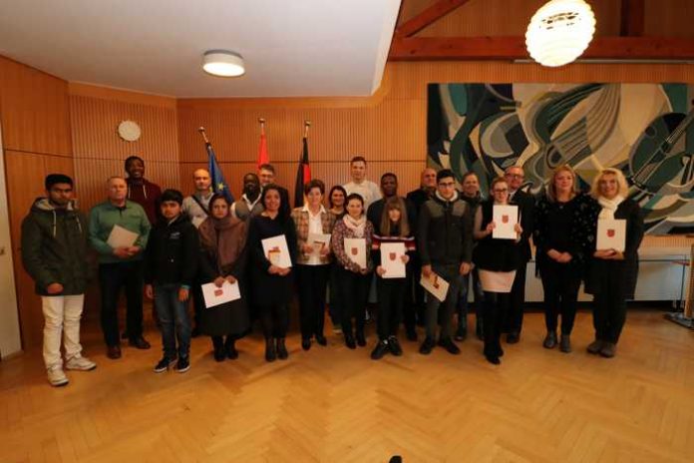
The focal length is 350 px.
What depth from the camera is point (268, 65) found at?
3688mm

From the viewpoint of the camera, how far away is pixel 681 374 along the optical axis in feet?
9.80

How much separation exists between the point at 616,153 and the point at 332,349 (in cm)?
469

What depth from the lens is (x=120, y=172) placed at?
15.2 feet

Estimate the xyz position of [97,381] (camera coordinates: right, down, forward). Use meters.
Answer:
(-2.06, 1.24, 2.90)

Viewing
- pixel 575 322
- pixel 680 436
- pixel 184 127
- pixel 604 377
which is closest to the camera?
pixel 680 436

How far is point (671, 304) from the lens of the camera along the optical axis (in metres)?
4.73

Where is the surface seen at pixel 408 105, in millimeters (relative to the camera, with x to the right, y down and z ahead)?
(861, -1770, 4930)

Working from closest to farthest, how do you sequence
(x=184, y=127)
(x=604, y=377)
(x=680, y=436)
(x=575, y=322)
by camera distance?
(x=680, y=436) → (x=604, y=377) → (x=575, y=322) → (x=184, y=127)

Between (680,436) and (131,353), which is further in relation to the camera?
(131,353)

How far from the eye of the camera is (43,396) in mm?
2688

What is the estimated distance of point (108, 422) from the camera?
7.79 ft

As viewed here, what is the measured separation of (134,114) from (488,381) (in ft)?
17.0

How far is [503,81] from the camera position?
489cm

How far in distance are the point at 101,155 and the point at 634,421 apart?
5928 mm

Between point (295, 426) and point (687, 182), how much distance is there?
19.6 feet

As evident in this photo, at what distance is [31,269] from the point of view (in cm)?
272

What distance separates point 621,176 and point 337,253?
2.63m

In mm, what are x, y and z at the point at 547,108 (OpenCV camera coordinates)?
(2777, -1702, 4855)

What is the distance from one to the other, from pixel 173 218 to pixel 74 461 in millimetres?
1689

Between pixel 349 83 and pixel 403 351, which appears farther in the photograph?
pixel 349 83

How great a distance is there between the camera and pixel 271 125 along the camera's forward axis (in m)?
5.02

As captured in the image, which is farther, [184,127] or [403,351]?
[184,127]
